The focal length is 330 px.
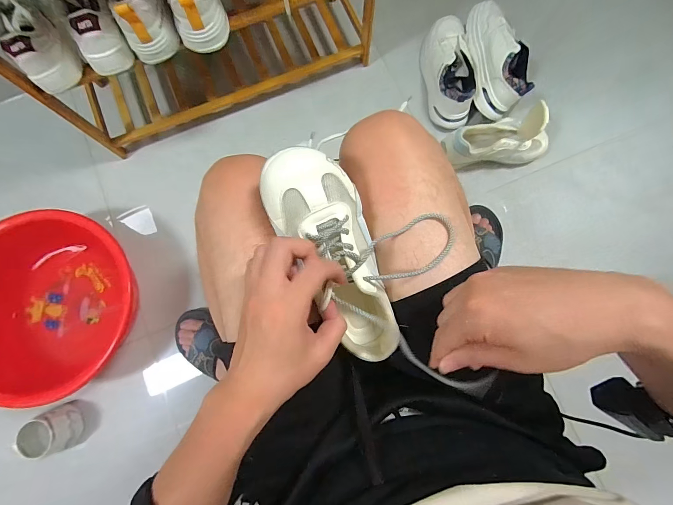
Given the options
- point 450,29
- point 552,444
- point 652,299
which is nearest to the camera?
point 652,299

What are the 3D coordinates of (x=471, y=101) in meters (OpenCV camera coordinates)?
(0.333, -0.371, 0.805)

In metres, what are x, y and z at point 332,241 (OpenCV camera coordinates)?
(-0.004, -0.011, 0.328)

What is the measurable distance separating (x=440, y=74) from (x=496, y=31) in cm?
16.7

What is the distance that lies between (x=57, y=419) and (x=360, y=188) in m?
0.773

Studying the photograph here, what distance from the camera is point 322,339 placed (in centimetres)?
29.5

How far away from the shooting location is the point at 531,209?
861 mm

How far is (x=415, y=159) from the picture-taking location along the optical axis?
14.38 inches

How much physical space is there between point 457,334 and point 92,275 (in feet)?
2.775

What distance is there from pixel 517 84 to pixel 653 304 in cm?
70.1

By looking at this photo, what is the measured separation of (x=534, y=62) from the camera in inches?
61.68

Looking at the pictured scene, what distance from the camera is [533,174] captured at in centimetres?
86.1

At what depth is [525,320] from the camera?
23.1 centimetres

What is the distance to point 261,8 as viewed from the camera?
63.4 cm

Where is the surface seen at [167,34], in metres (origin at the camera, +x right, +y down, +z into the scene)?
(-0.301, -0.388, 0.583)

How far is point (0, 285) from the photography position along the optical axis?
716mm

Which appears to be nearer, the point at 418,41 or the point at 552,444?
the point at 552,444

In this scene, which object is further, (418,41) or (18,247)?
(418,41)

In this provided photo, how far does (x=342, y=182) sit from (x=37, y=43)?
2.039ft

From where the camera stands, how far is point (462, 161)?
775mm

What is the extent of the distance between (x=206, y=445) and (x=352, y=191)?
0.868 feet

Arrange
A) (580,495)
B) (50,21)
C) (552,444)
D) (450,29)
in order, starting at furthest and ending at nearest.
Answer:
(450,29), (50,21), (552,444), (580,495)
